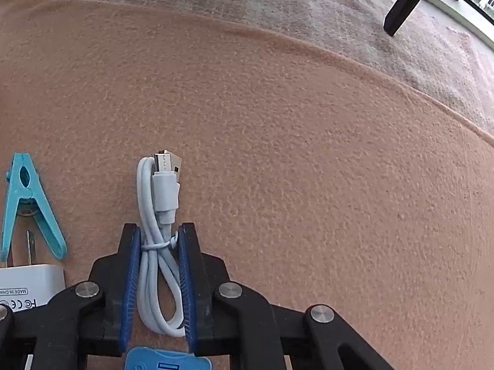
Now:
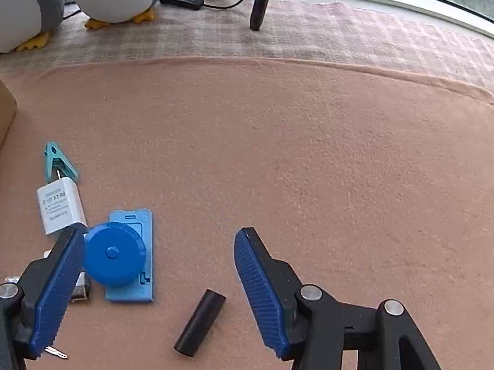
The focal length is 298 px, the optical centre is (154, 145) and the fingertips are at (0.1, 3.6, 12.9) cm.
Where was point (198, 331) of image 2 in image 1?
out of view
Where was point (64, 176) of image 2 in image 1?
[38, 256]
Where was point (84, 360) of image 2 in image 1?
out of view
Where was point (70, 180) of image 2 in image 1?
[50, 266]
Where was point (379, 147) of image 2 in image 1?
out of view
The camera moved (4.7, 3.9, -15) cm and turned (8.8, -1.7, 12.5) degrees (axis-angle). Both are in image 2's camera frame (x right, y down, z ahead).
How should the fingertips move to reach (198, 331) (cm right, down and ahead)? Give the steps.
Same point in image 1: out of view, so can't triangulate
Depth by eye ~ 16.5 cm
Right of the camera ~ 2.9 cm
Down from the camera ~ 12.2 cm
Offset = (right, down, depth) - fingertips = (2.9, 12.2, 16.5) - (0.1, 3.6, 12.9) = (2.8, 8.6, 3.6) cm
Between the fingers? no
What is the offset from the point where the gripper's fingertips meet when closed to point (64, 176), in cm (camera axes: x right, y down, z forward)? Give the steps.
Same point in image 1: (38, 256)
Lens distortion: noticeable, but triangulation still works here
Corrected for the turn = (38, 256) rotated by (-8.8, 1.7, -12.5) degrees = (73, 334)
Disparity in y = 334 - 176 = 158 px
Pixels from centre = 334 - 145 = 189 px
Depth = (focal length * move down - pixels from centre * move ahead) / disparity = (298 * 3.9 - 189 * (-15)) / 158 = (1162.2 - (-2835)) / 158 = 3997.2 / 158 = 25.3 cm
Right of the camera ~ -7.9 cm
Down from the camera ~ 2.8 cm
Offset = (right, down, depth) - fingertips = (-7.9, 2.8, 25.3) - (0.1, 3.6, 12.9) = (-8.0, -0.8, 12.4) cm
Between the fingers? no
